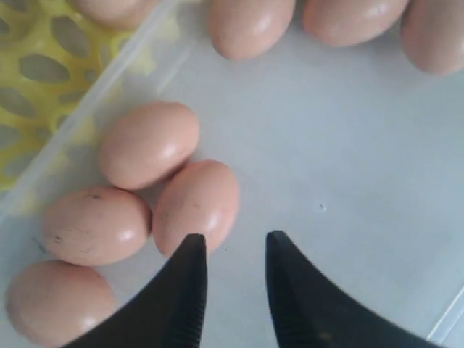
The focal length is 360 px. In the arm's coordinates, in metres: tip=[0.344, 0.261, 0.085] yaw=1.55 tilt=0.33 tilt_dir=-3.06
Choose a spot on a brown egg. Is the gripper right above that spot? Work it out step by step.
Brown egg: pixel (196, 207)
Spot straight below the gripper: (235, 221)
Error right in the image ≈ -0.020 m
Error up in the image ≈ 0.009 m
Image right, in the arm's axes = (cos(yaw), sin(yaw)) = (cos(1.55), sin(1.55)) = (0.021, 1.000)
Image up, in the arm's axes = (-sin(yaw), cos(yaw)) = (-1.000, 0.021)
Move = error right × image right + error up × image up = -0.020 × (0.021, 1.000) + 0.009 × (-1.000, 0.021) = (-0.009, -0.020) m
New position = tip + move = (0.344, 0.261) + (-0.009, -0.020) = (0.335, 0.241) m
Length of the move = √((-0.009)² + (-0.020)²) = 0.022 m
Lined up (within 0.02 m)? 0.022 ≥ 0.02, so no
